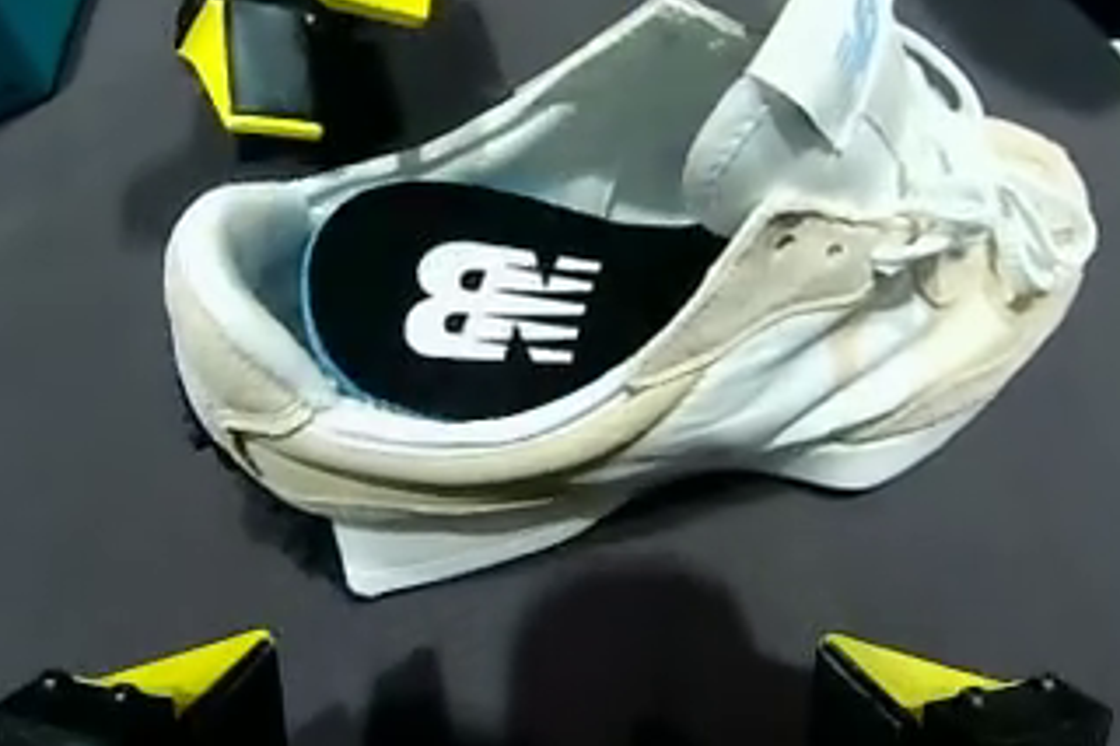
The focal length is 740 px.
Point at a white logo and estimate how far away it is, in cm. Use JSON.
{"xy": [484, 299], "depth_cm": 16.5}
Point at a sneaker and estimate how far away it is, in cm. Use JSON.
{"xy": [740, 260], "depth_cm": 12.8}
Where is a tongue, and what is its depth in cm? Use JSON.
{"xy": [803, 124], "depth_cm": 11.4}
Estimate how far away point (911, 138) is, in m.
0.148
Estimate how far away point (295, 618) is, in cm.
20.2
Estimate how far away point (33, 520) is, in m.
0.207
